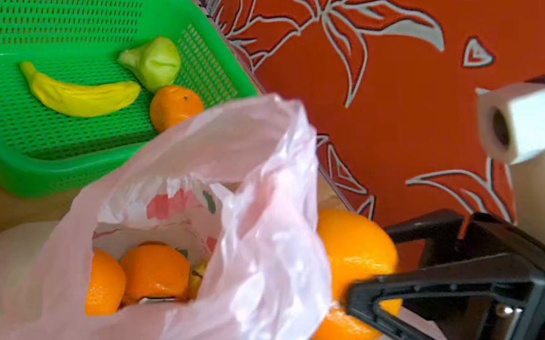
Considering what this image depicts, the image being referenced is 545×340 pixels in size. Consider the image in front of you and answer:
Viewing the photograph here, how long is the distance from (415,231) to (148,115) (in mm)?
421

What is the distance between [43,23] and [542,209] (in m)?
0.546

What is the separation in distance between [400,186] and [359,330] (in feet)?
1.931

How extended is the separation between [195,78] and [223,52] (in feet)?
0.191

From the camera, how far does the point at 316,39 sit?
0.838 m

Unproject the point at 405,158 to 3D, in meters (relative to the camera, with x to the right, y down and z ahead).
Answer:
(0.209, -0.012, 0.791)

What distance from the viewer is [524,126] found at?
0.240 meters

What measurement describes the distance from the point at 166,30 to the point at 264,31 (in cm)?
27.6

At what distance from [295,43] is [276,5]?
7.9 cm

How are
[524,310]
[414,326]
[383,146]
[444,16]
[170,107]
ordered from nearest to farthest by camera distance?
[524,310] → [414,326] → [170,107] → [444,16] → [383,146]

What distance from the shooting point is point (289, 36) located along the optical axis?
868 mm

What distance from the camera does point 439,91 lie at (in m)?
0.742

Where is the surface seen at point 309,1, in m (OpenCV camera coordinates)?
(0.053, -0.273, 0.835)

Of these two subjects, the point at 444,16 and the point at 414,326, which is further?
the point at 444,16

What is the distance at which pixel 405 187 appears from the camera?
2.627ft

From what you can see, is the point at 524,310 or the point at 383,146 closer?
the point at 524,310

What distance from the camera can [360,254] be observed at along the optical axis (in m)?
0.239

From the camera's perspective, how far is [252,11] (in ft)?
2.964

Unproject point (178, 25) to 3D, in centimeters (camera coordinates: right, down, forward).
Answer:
(-14.4, -20.0, 65.6)

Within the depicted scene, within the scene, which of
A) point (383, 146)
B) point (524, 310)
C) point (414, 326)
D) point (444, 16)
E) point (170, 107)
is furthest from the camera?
point (383, 146)

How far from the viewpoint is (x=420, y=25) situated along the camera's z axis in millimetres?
741

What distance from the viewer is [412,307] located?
10.07 inches
